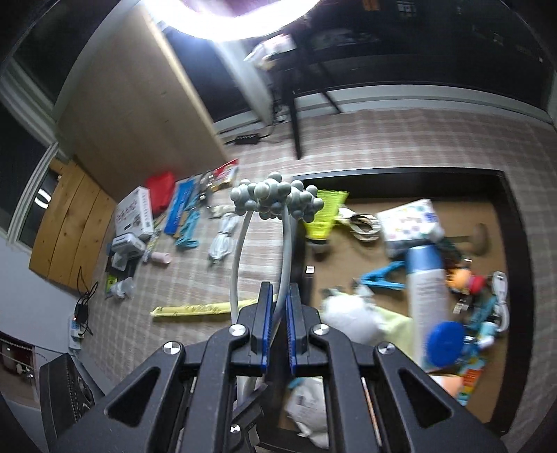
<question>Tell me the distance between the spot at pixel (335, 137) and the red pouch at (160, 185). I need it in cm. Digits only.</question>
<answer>40.8</answer>
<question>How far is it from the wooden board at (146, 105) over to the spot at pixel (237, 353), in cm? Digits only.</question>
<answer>45.9</answer>
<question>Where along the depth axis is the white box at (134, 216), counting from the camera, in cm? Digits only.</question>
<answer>41.6</answer>
